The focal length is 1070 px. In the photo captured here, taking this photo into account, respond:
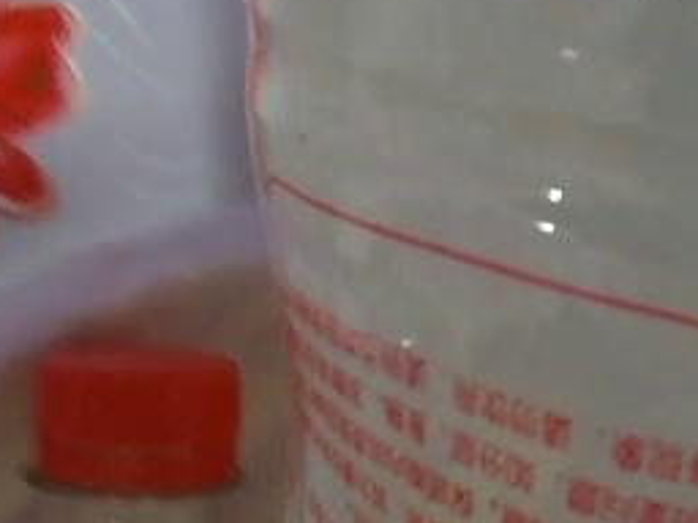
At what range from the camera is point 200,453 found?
15.9 cm

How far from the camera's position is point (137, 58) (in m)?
0.34

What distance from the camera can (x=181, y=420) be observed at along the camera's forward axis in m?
0.16

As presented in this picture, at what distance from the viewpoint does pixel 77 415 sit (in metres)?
0.15

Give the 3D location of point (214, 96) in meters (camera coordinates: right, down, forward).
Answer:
(-0.044, -0.054, 0.359)

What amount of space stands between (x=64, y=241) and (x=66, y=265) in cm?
1.1

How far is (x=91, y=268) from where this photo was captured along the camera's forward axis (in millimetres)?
392

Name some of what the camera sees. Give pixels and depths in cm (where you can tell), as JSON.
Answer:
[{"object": "clear bottle", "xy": [683, 317]}, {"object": "red-capped bottle", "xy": [140, 423], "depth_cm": 15.6}]

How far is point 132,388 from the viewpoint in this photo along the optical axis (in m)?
0.15

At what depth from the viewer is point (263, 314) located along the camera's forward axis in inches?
7.30

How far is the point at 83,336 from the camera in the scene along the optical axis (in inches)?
6.76

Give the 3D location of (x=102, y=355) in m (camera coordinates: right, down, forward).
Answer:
(-0.036, 0.014, 0.160)
